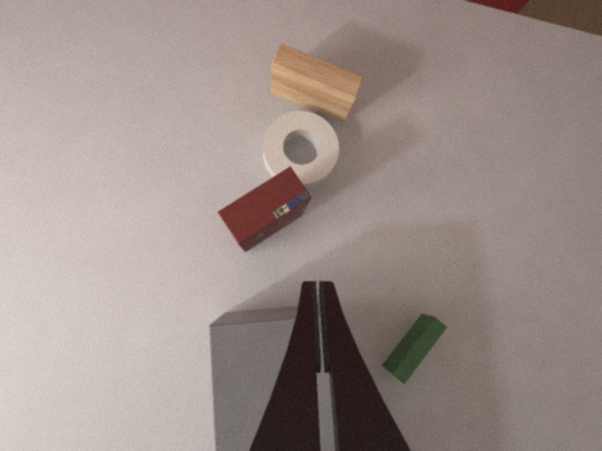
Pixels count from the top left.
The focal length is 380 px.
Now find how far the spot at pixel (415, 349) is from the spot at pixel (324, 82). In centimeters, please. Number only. 22.7
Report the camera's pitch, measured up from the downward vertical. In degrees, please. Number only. 9
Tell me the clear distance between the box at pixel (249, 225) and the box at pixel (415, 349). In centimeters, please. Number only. 13.7
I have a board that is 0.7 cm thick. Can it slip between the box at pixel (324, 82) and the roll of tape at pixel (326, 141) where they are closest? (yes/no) Yes.
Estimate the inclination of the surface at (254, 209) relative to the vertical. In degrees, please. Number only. 90
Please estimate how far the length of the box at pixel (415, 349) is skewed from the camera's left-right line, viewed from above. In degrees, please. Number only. 49
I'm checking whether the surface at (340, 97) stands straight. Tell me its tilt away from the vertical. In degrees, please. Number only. 1
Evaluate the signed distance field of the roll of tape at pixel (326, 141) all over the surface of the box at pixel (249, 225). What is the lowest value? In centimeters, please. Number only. 0.4
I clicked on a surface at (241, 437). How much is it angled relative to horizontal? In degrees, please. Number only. 0
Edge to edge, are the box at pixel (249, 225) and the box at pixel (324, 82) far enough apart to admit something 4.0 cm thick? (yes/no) Yes.
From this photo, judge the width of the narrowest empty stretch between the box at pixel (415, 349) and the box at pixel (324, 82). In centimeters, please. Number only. 18.8
